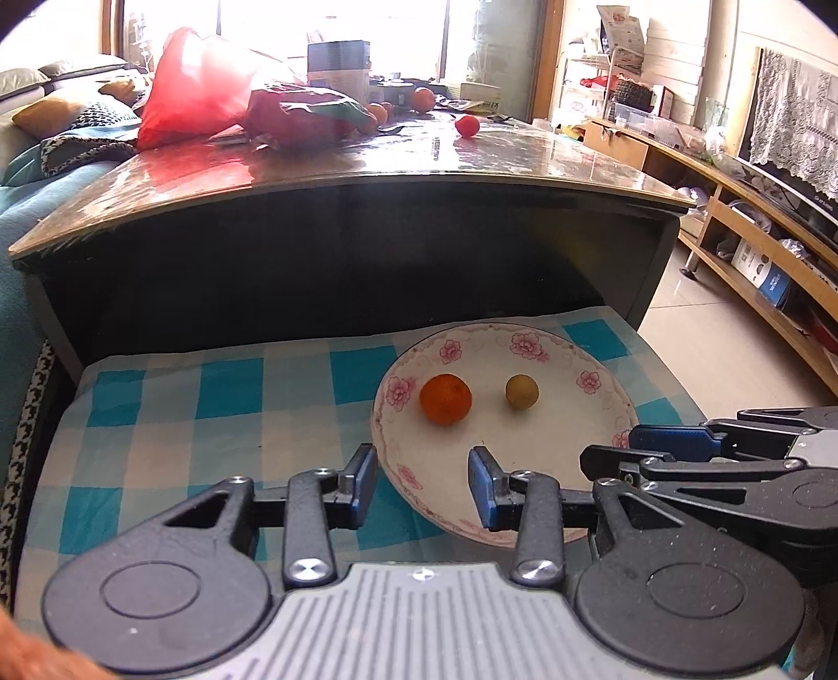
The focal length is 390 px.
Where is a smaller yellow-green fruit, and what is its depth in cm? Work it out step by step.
Position in the image: (521, 393)
Opposite edges: (522, 374), (522, 410)
Apparent span = 410 - 374 = 36 px
True span ≈ 2.6 cm
Distance = focal length × true span / apparent span = 390 × 2.6 / 36 = 28.2 cm
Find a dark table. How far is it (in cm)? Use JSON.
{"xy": [398, 168], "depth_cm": 24.7}
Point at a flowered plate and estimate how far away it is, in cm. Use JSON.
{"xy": [550, 340], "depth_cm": 29.9}
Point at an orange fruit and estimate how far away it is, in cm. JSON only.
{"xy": [445, 399], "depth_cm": 25.6}
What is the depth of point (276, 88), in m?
0.26
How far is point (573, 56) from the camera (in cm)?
154.1
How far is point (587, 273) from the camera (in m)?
0.36
